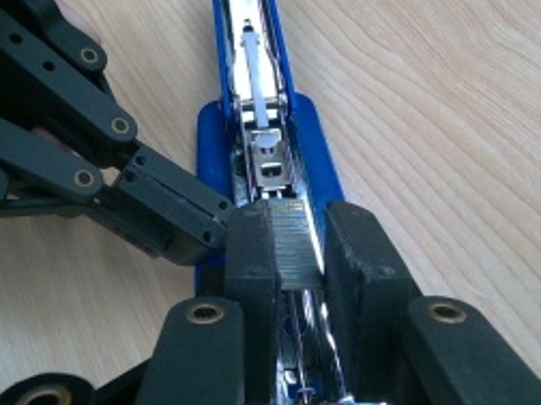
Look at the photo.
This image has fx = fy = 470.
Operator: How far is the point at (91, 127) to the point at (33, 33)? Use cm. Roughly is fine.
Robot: 3 centimetres
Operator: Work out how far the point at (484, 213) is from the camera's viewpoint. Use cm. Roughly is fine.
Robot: 18 centimetres
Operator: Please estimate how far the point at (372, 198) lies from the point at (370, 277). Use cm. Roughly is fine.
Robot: 11 centimetres
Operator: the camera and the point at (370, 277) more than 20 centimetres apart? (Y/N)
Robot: N
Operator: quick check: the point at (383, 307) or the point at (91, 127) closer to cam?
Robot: the point at (383, 307)
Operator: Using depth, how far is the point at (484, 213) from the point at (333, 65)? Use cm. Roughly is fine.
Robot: 10 centimetres
